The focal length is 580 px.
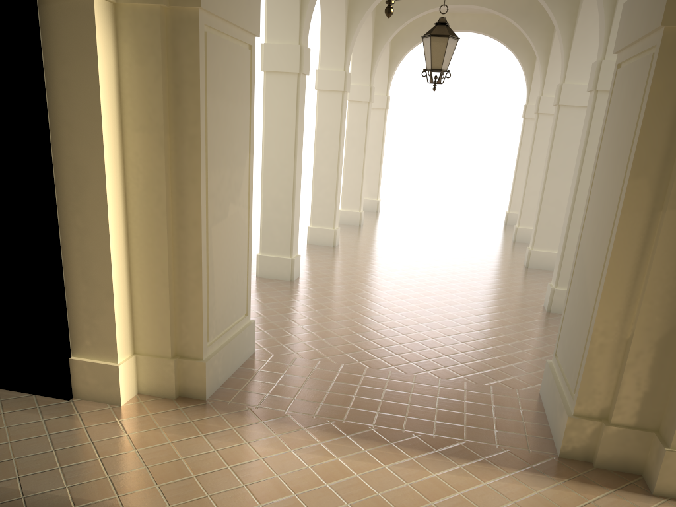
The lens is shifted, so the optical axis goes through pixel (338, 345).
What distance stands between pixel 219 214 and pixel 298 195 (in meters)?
5.07

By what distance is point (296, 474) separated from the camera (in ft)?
15.8

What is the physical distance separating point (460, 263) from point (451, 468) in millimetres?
9185

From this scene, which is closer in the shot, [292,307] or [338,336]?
[338,336]

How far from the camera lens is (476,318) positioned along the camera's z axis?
31.0 feet

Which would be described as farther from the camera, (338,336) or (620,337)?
(338,336)

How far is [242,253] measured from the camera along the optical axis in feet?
21.6

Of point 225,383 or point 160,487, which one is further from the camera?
point 225,383

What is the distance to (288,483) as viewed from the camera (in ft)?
15.4

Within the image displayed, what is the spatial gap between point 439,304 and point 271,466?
597 cm

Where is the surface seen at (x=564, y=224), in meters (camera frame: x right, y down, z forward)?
(3.86, -2.07, 9.85)

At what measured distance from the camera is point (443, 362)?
294 inches

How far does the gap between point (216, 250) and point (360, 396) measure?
7.11ft

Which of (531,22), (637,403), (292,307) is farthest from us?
(531,22)

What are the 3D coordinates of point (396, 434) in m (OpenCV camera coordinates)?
(0.56, 0.86, 5.57)

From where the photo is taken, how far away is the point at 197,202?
210 inches

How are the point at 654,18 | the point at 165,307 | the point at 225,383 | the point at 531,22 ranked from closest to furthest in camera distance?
the point at 654,18
the point at 165,307
the point at 225,383
the point at 531,22

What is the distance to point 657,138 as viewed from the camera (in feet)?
14.5

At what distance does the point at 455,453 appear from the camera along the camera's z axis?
5322 mm

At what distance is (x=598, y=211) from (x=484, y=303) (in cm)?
501

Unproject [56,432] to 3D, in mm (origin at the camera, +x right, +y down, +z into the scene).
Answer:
(-2517, 778, 5168)

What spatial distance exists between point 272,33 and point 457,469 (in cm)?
798

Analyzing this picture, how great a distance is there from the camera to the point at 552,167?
1285 centimetres
